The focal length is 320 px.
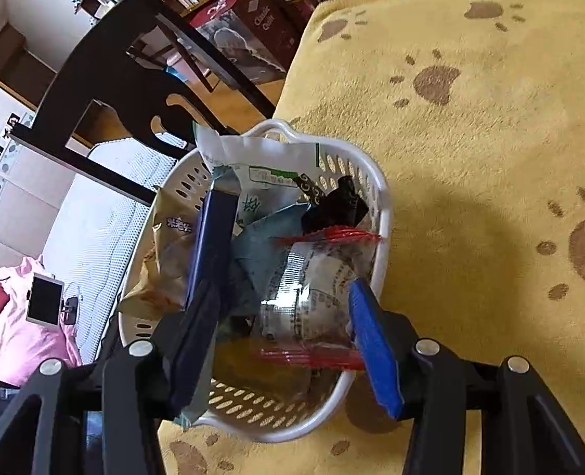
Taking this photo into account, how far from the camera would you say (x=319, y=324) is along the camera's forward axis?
0.413 feet

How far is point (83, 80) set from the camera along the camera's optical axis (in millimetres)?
447

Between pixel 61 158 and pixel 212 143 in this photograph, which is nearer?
pixel 212 143

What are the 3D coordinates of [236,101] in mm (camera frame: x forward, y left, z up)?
(1852, 348, 846)

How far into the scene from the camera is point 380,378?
0.079 meters

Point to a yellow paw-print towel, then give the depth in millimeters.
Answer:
[519,153], 164 millimeters

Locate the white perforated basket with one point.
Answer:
[376, 178]

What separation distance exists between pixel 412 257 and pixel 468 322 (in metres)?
0.054

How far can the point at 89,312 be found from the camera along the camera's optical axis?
113.5cm

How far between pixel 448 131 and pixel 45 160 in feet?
12.973

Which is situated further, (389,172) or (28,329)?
(28,329)

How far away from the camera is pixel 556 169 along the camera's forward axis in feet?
0.484

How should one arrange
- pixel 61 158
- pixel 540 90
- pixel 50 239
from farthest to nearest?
pixel 50 239
pixel 61 158
pixel 540 90

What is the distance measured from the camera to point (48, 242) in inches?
78.26

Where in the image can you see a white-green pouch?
(269,168)

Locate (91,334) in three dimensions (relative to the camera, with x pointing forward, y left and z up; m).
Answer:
(1.073, 0.804, -0.416)

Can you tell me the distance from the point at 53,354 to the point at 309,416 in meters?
1.345

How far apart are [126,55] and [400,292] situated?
0.627 metres

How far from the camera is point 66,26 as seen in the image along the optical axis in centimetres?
242.6

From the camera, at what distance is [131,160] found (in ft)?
4.730
